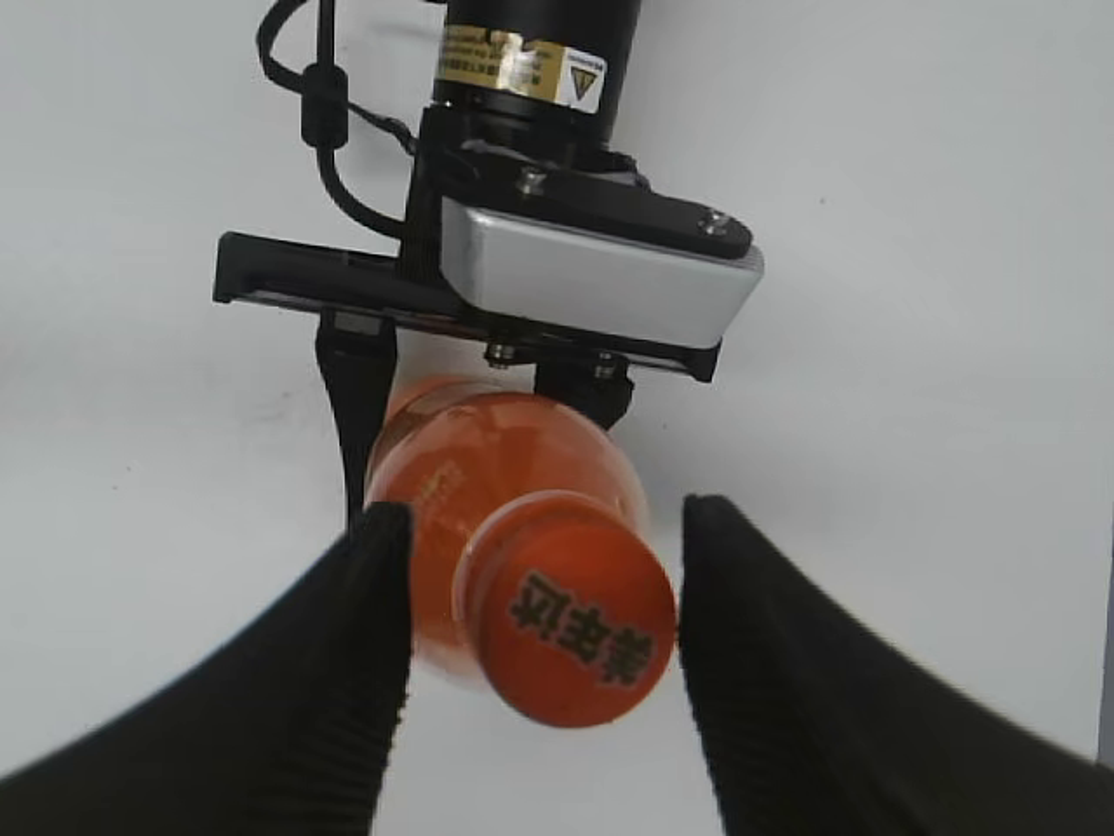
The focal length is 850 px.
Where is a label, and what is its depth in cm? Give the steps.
Pixel: (543, 70)
Edge pixels: (442, 48), (604, 85)
Span in pixels = √((604 - 442)² + (85 - 48)²) = 166 px
Physical span ≈ 5.8 cm
Depth = focal length × physical span / span in pixels = 850 × 5.8 / 166 = 29.7 cm
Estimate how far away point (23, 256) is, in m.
0.355
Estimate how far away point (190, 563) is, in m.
0.378
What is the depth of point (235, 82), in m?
0.370
